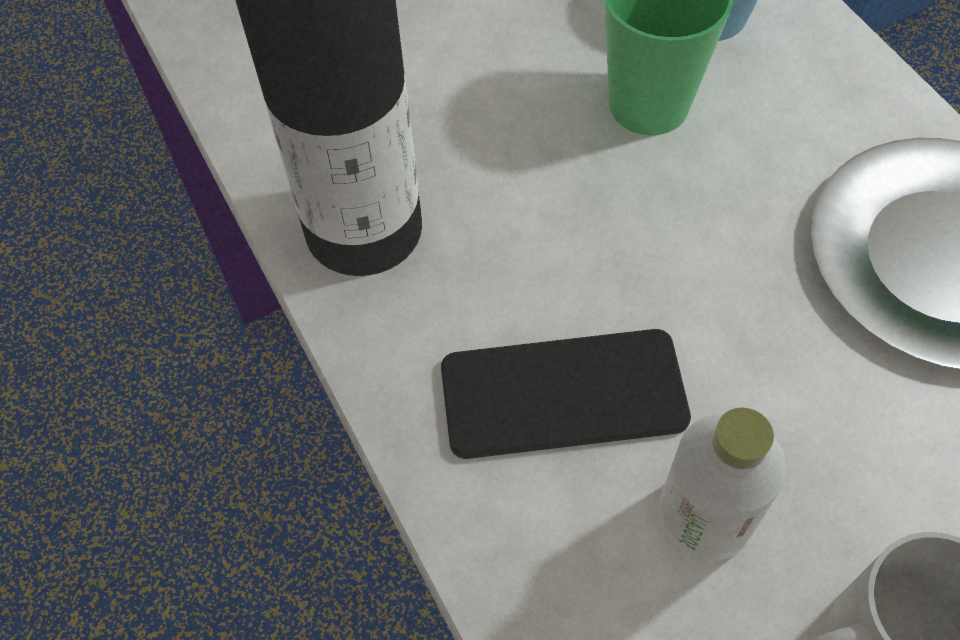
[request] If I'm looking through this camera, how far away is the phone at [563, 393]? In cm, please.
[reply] Roughly 69.5 centimetres.
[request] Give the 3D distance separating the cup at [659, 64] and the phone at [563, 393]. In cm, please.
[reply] Roughly 24.3 centimetres.
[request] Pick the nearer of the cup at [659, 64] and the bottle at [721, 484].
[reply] The bottle.
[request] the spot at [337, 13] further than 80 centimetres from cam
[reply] Nope.
